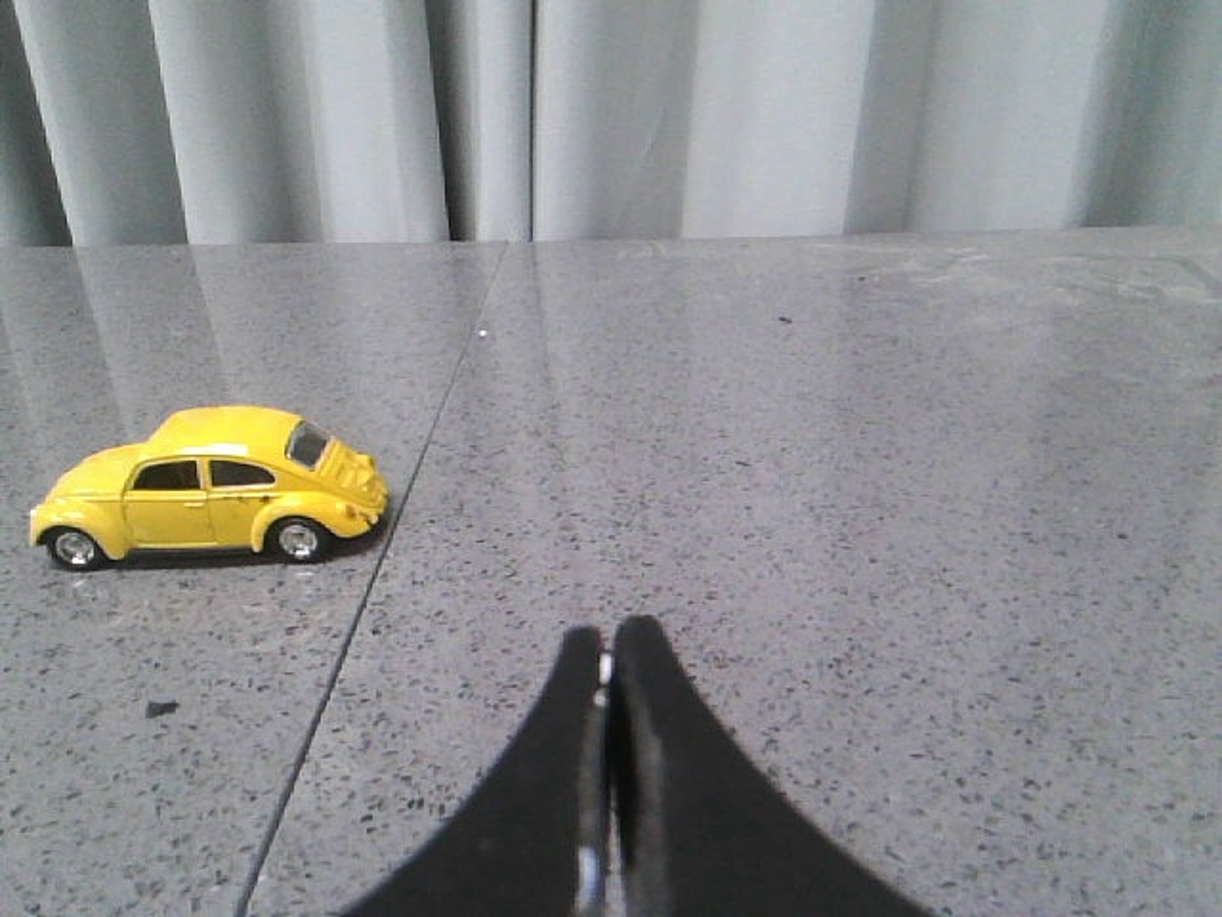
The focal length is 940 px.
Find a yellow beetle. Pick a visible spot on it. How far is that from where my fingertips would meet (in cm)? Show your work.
Where the fingertips would meet: pixel (628, 694), depth ≈ 11.7 cm
Yellow beetle: pixel (239, 476), depth ≈ 28.9 cm
Ahead = object depth - fingertip depth = 28.9 - 11.7 = 17.2 cm
Right of the fingertips ≈ -11.5 cm
Down from the fingertips ≈ -2.0 cm
Total distance = √(ahead² + right² + down²) = √(17.2² + (-11.5)² + (-2.0)²) = 20.8 cm
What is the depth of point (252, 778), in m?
0.217
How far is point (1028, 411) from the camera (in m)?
0.393
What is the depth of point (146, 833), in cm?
20.3
